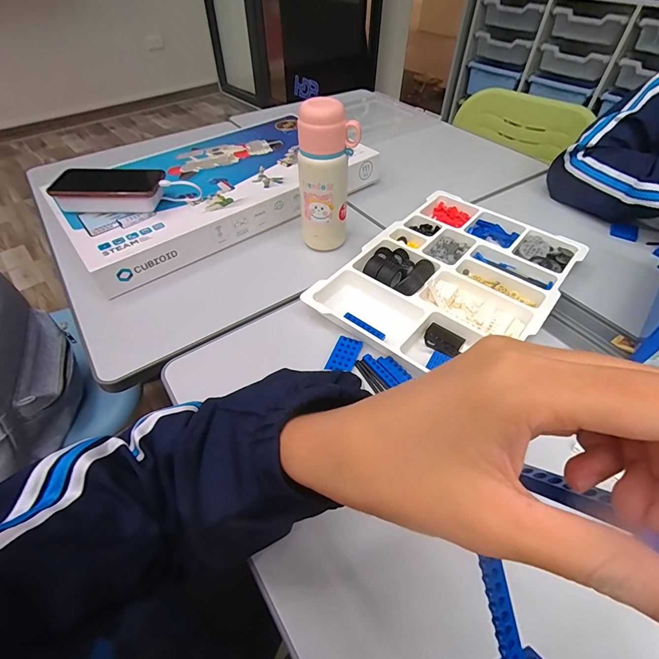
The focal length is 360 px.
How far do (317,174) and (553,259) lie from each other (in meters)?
0.39

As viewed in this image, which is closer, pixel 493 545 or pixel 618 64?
pixel 493 545

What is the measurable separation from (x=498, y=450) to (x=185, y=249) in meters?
0.54

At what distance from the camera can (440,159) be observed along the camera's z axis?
909mm

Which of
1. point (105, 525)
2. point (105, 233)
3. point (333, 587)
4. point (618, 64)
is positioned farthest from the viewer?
point (618, 64)

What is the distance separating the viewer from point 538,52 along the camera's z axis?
1772mm

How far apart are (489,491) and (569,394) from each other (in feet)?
0.12

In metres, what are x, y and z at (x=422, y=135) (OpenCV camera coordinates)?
(0.255, -0.532, 0.989)

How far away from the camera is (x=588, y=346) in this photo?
1.635 ft

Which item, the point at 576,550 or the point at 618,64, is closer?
the point at 576,550

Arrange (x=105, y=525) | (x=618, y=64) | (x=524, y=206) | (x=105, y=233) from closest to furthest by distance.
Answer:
1. (x=105, y=525)
2. (x=105, y=233)
3. (x=524, y=206)
4. (x=618, y=64)

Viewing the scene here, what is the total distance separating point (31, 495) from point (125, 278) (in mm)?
338

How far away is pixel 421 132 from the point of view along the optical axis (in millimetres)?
997

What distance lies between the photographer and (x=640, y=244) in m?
0.63

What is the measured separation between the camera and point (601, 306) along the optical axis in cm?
51.7

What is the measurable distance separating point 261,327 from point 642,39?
2090mm

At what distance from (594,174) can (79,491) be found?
0.85m

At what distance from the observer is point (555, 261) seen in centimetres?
55.6

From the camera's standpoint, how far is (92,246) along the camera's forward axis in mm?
499

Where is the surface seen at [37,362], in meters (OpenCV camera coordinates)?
(-0.484, 0.054, 0.597)

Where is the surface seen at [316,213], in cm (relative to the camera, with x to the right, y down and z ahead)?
(-1.9, -17.4, 54.1)

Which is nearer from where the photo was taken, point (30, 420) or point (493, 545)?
point (493, 545)

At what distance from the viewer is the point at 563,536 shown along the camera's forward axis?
4.05 inches
